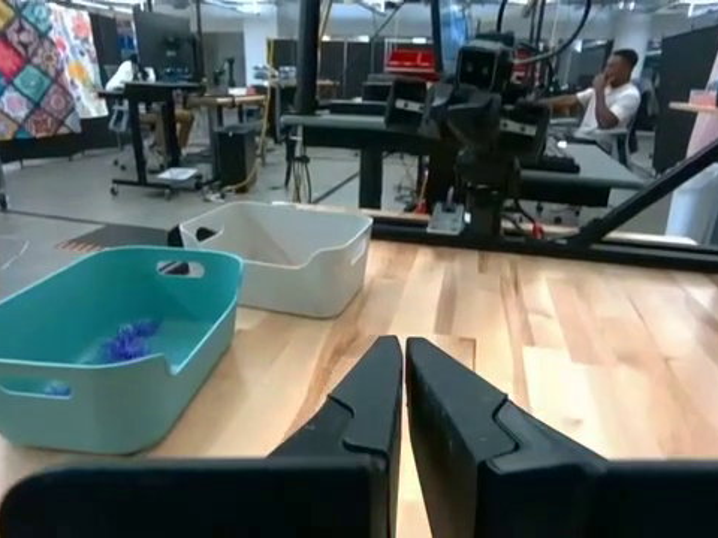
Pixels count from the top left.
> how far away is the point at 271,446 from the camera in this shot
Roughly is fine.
13 in.
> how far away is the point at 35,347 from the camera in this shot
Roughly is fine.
15 in.
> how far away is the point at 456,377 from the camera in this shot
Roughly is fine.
3 in.
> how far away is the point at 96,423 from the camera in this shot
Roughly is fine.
12 in.
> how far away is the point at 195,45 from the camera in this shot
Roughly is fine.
168 in.
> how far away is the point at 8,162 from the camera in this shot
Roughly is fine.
204 in.
